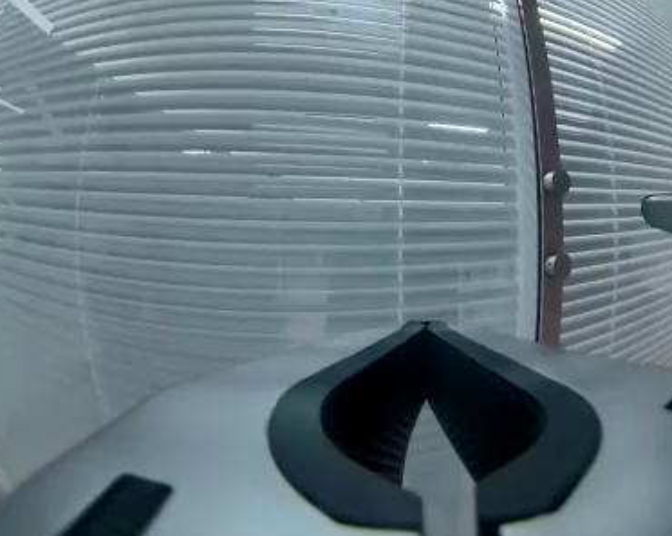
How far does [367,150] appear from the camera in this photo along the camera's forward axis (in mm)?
240

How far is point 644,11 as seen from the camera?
14.5cm

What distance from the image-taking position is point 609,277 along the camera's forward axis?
0.260m

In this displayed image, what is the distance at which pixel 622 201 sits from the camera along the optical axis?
238 millimetres

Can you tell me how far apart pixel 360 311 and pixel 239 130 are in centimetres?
20.4

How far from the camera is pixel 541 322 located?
0.874 feet

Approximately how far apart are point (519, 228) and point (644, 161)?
0.287 metres

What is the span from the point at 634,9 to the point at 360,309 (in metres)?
0.731

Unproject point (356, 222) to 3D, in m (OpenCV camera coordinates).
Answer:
(0.018, -0.041, 0.253)

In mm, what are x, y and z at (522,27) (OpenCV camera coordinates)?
(218, -296, 197)

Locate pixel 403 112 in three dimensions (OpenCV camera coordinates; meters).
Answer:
(0.060, -0.150, 0.231)

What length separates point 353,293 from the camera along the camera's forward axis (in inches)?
10.45

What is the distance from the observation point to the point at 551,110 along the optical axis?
216 mm

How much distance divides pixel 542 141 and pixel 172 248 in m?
0.409

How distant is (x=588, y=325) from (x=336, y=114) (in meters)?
0.410

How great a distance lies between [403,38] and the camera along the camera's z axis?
213mm

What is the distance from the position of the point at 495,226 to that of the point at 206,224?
0.938 feet

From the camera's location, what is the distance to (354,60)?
22.1 cm

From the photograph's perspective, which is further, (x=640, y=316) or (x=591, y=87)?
(x=640, y=316)
